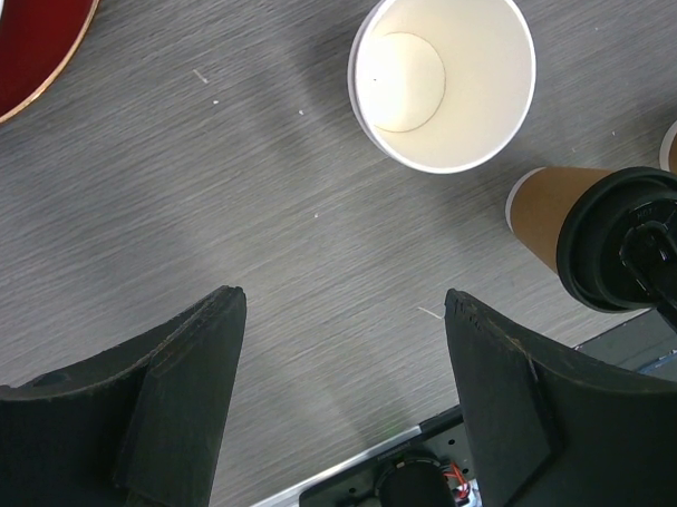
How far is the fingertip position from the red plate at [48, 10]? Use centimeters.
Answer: 24.7 cm
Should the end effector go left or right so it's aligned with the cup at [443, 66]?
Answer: right
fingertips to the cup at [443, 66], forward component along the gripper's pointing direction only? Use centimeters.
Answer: 18.5 cm
